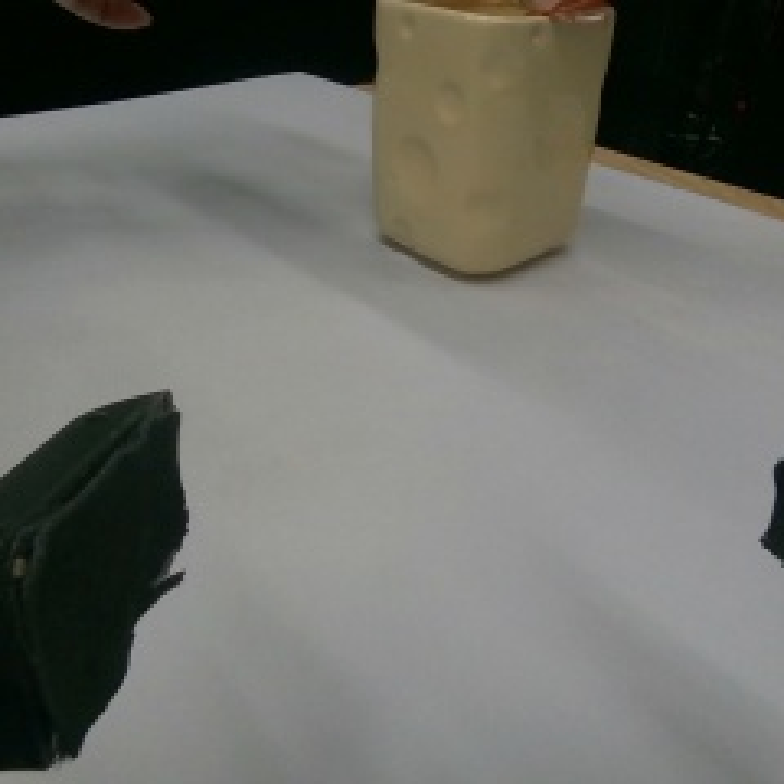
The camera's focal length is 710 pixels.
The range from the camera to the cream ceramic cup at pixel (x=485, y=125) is 28.5 centimeters.
